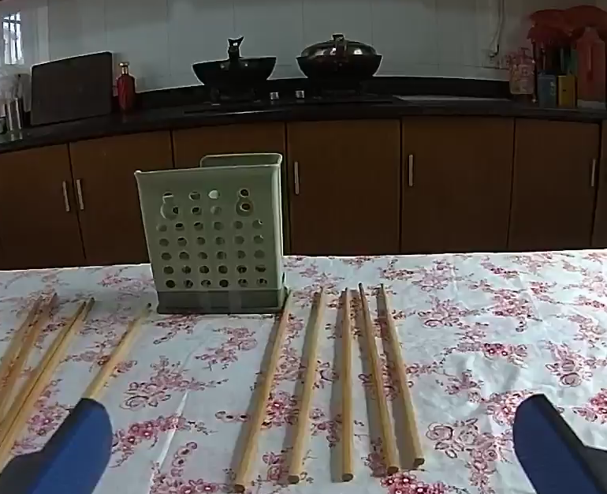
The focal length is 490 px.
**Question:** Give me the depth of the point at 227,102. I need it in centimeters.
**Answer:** 171.6 cm.

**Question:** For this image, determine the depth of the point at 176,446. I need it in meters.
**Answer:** 0.284 m.

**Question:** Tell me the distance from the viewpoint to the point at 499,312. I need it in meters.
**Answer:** 0.443 m.

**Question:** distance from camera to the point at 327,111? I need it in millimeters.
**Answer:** 1527 mm.

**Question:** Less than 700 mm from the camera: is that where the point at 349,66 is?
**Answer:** No.

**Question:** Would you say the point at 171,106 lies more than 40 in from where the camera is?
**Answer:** Yes.

